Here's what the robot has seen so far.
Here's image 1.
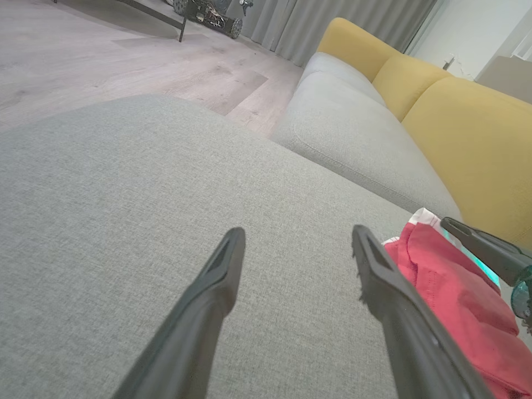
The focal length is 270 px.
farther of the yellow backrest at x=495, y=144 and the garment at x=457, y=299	the yellow backrest
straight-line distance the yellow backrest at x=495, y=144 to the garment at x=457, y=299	79.9 centimetres
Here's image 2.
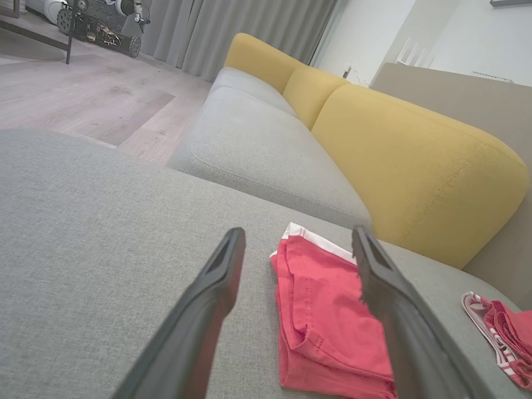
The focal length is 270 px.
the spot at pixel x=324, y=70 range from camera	284.8 centimetres
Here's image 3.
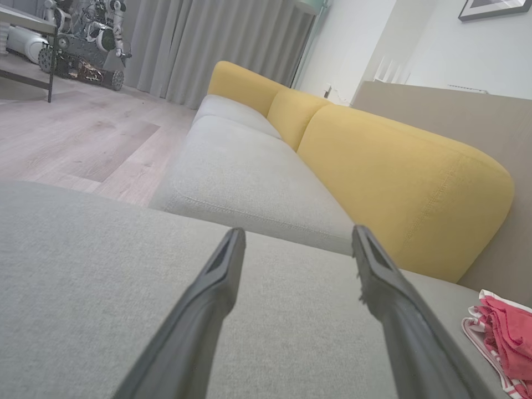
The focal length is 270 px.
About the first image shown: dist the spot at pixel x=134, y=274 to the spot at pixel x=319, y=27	382.0 centimetres
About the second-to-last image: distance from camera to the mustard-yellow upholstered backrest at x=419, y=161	73.1 centimetres
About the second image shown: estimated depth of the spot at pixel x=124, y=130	138.0 centimetres
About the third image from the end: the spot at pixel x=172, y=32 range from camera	216.7 centimetres
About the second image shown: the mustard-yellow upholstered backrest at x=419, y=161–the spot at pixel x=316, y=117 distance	105.9 centimetres
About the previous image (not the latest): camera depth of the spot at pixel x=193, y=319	6.6 centimetres
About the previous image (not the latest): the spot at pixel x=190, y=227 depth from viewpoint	32.6 centimetres
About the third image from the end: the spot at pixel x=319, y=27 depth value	327.3 centimetres
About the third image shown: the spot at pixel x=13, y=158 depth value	113.6 centimetres
